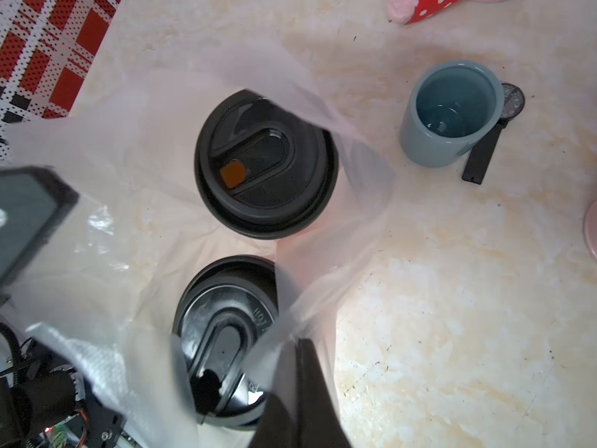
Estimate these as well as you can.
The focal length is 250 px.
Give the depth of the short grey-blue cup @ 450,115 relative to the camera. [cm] About 28.2 cm.
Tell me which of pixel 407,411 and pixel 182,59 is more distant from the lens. Pixel 182,59.
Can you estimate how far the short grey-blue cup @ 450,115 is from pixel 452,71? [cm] About 5.5 cm.
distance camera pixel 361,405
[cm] About 28.5 cm.
